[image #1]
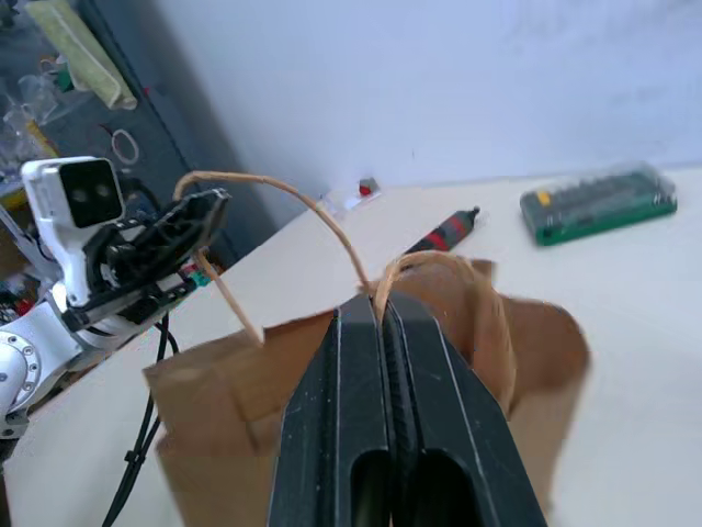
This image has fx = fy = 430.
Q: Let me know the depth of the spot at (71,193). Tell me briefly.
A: The spot at (71,193) sits about 26.1 cm away.
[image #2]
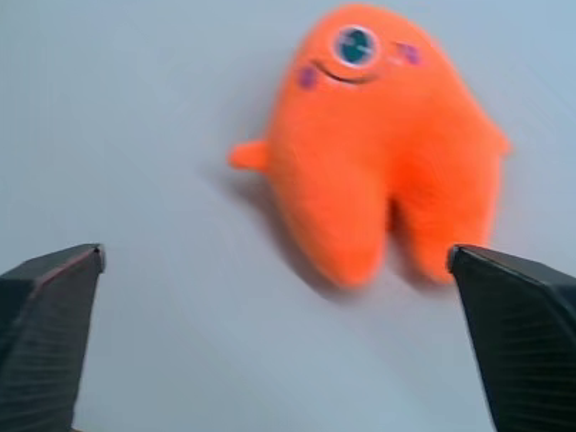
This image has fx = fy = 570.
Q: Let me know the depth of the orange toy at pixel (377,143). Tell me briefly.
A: Maybe 20.2 cm.
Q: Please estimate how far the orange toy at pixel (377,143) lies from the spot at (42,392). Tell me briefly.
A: Best guess: 15.4 cm.
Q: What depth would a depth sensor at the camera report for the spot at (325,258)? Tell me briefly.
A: 20.4 cm from the camera.
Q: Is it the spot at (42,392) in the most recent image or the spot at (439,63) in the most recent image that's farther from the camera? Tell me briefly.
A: The farther one is the spot at (439,63) in the most recent image.
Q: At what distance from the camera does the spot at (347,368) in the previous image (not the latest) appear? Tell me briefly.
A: The camera is 6.8 cm from the spot at (347,368) in the previous image (not the latest).
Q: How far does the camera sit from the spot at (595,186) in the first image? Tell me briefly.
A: The depth is 50.2 cm.
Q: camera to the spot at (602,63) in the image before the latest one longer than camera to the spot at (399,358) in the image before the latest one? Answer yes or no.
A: Yes
